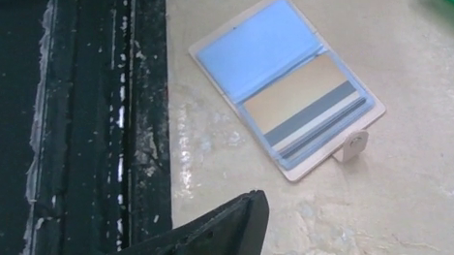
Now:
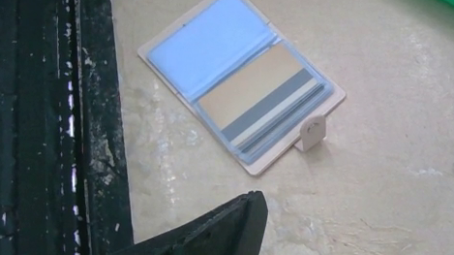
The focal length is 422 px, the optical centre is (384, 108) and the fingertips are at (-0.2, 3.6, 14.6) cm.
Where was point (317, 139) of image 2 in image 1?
[356, 151]
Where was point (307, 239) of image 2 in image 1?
[338, 249]
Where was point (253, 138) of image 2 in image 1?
[294, 144]
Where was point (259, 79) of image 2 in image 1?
[304, 87]
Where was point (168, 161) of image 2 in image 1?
[210, 159]
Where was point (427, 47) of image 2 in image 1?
out of view
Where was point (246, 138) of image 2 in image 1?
[288, 144]
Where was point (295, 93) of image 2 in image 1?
[338, 104]
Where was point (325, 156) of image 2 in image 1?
[362, 169]
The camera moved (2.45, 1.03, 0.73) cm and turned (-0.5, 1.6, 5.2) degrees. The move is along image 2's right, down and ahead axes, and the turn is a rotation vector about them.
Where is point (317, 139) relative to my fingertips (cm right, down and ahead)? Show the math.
Same point in image 1: (356, 151)
Lens distortion: small
Corrected for the turn = (356, 151) rotated by (0.5, -1.6, -5.2) degrees = (348, 150)
Parallax in x = 348 - 317 = 31 px
Pixels from centre = 348 - 384 = -36 px
Depth = (focal length * move right - pixels from centre * move ahead) / parallax = (422 * 2.45 - (-36) * 0.73) / 31 = (1033.9 - (-26.28)) / 31 = 1060.18 / 31 = 34.2 cm
Right of the camera = (x - centre x) * depth / focal length = (317 - 384) * 34.2 / 422 = -5.4 cm
Down from the camera = (y - centre y) * depth / focal length = (139 - 108) * 34.2 / 422 = 2.5 cm
From the fingertips = (right, down, depth) - fingertips = (-5.4, 2.5, 34.2) - (-0.2, 3.6, 14.6) = (-5.2, -1.1, 19.6) cm
Would closing now pinch that exact spot? no
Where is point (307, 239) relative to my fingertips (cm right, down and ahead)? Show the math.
Same point in image 1: (338, 249)
Lens distortion: small
Corrected for the turn = (338, 249) rotated by (0.5, -1.6, -5.2) degrees = (339, 249)
Parallax in x = 339 - 307 = 32 px
Pixels from centre = 339 - 384 = -45 px
Depth = (focal length * move right - pixels from centre * move ahead) / parallax = (422 * 2.45 - (-45) * 0.73) / 32 = (1033.9 - (-32.85)) / 32 = 1066.75 / 32 = 33.3 cm
Right of the camera = (x - centre x) * depth / focal length = (307 - 384) * 33.3 / 422 = -6.1 cm
Down from the camera = (y - centre y) * depth / focal length = (239 - 108) * 33.3 / 422 = 10.3 cm
From the fingertips = (right, down, depth) - fingertips = (-6.1, 10.3, 33.3) - (-0.2, 3.6, 14.6) = (-5.9, 6.7, 18.7) cm
Would closing now pinch that exact spot? no
